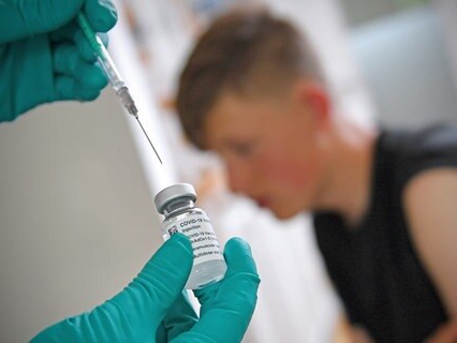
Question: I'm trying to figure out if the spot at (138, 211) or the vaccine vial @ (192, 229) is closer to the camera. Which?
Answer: the vaccine vial @ (192, 229)

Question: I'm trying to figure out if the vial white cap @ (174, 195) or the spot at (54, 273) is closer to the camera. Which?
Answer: the vial white cap @ (174, 195)

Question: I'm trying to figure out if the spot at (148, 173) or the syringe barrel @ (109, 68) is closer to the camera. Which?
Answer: the syringe barrel @ (109, 68)

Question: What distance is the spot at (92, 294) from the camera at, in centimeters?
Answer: 47.3 cm

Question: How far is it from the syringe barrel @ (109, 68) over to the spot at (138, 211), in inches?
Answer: 4.6 in

